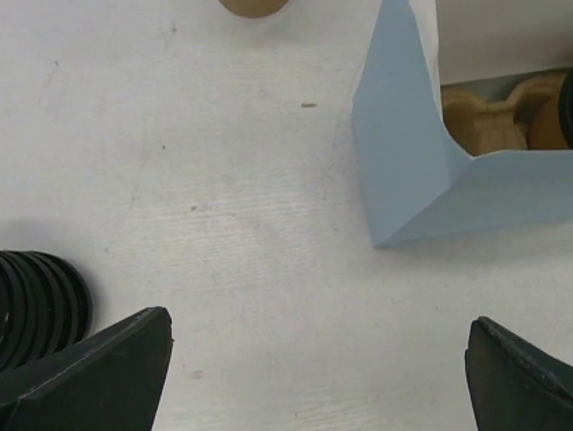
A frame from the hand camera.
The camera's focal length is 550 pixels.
depth from camera for pixel (299, 427)
I need it in cm. Tell me briefly. 42 cm from the camera.
distance from pixel (299, 427) to pixel (94, 230) in cm? Tell me briefly. About 22 cm.
What's the z-distance of pixel (197, 64) from the camera in cm? Tell me briefly. That's 46 cm.
Camera distance of pixel (94, 230) in cm? Tell me briefly. Roughly 44 cm from the viewpoint.
Give me the depth of pixel (291, 399). I need it in cm. Tell me briefly. The camera is 42 cm from pixel (291, 399).
Could you tell me how far apart pixel (197, 64) and pixel (350, 273) really are in cm? Tell me briefly. roughly 21 cm
Report the point-to-point distance between pixel (193, 409) and pixel (291, 399). I need it in cm. Tell me briefly. Approximately 8 cm.
How far from the camera would you say pixel (193, 409) is in cm? Tell me briefly. Pixel (193, 409) sits about 42 cm away.
